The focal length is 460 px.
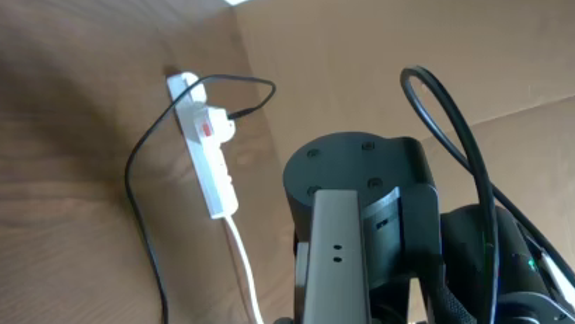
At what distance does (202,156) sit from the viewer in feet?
2.138

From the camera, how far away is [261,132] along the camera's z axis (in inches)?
39.49

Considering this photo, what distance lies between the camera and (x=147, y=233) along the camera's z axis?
503 mm

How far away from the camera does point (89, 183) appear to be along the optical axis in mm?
440

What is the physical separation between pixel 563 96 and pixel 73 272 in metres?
0.945

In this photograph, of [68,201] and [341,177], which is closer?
[341,177]

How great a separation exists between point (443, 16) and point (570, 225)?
1.745 feet

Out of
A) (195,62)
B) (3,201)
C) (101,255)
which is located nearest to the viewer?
(3,201)

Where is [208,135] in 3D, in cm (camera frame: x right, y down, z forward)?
(-10.4, -3.5, 63.3)

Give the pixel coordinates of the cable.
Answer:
[138, 209]

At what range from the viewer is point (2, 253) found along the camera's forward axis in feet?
1.101

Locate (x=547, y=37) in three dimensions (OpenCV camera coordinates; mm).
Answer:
(543, -262, 903)

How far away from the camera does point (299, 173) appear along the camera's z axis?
219 millimetres

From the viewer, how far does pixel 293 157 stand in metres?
0.229

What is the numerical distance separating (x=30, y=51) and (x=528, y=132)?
2.944 feet

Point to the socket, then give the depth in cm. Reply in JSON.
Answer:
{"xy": [215, 159], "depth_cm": 67.0}

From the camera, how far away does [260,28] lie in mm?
1060

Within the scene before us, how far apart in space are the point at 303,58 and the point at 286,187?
86.6cm

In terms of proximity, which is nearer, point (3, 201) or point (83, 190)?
point (3, 201)
